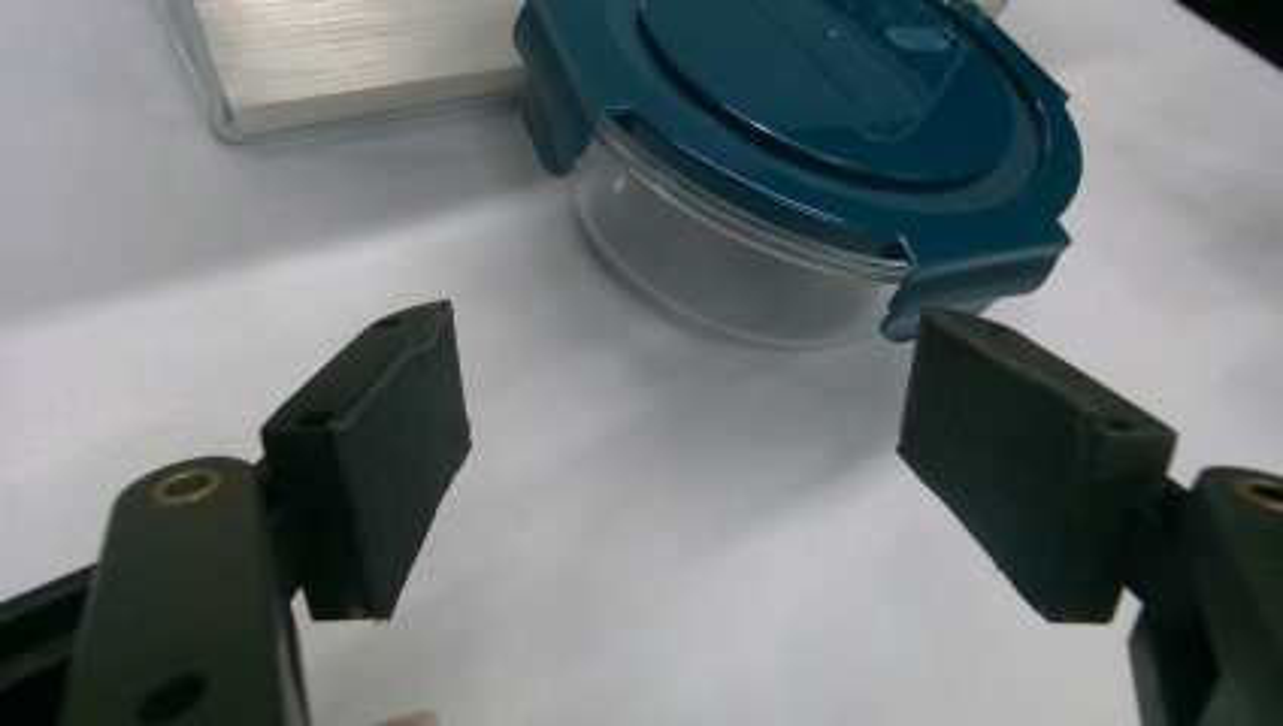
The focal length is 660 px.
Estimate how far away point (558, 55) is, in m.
0.150
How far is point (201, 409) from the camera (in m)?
0.148
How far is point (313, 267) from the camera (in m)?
0.176
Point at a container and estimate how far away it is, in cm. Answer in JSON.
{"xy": [818, 149], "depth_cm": 14.8}
